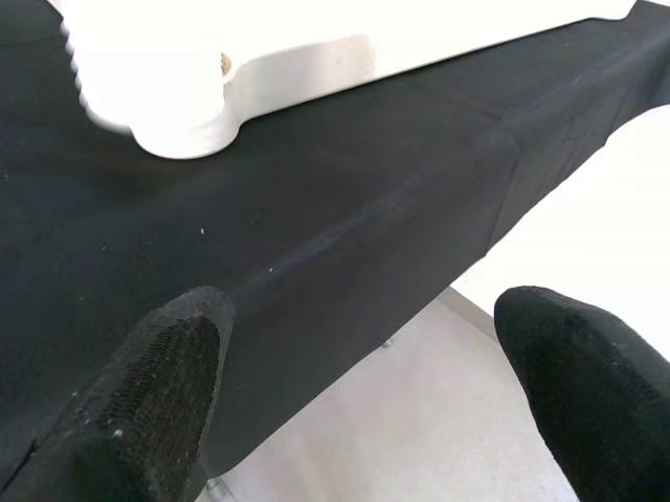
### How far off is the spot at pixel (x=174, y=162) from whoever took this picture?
21.1 cm

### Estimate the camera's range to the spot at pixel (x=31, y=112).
22.2 cm

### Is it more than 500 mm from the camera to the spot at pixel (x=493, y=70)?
no

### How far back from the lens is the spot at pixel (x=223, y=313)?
9.5 cm

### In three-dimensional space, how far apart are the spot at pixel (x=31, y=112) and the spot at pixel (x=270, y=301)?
16.5 cm

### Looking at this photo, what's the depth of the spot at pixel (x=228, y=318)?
9.9 cm

